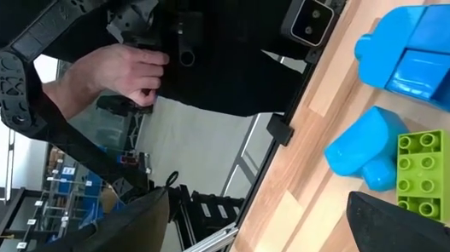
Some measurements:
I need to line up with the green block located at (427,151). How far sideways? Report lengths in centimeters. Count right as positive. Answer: 12.9
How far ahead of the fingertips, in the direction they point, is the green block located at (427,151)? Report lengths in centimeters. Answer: 9.1
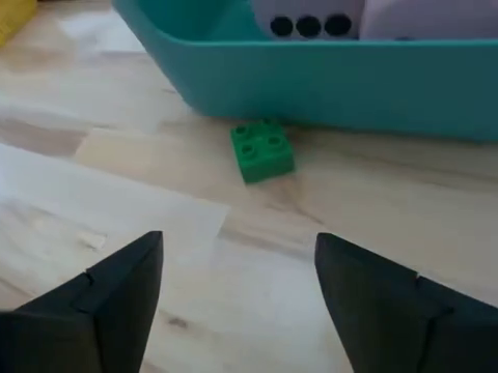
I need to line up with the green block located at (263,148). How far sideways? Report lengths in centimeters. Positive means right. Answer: 2.1
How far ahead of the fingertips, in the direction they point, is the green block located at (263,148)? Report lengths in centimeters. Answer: 9.8
